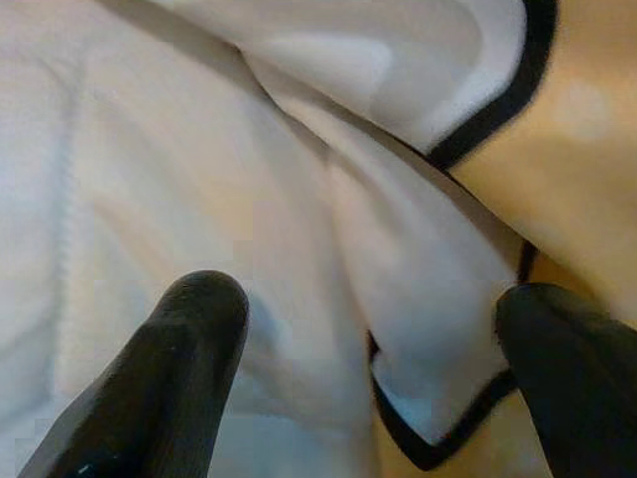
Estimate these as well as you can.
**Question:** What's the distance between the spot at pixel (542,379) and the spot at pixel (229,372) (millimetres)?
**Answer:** 55

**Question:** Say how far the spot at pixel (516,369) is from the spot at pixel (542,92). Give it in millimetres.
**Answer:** 52

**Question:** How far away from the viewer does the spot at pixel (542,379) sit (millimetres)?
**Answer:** 84

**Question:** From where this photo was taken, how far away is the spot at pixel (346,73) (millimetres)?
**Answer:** 97

